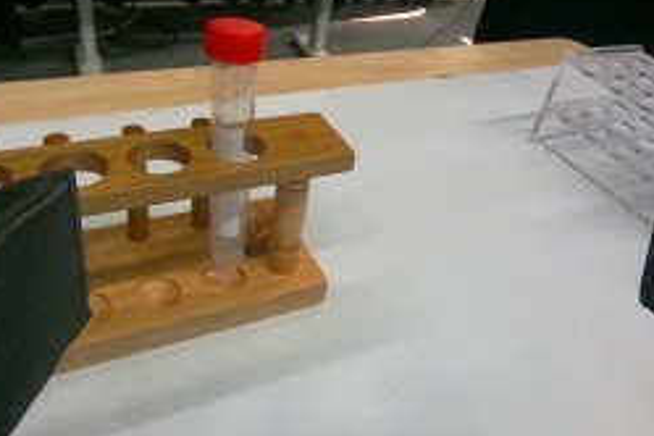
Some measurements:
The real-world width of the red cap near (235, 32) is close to 2 cm.
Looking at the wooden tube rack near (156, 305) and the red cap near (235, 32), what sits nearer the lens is the red cap.
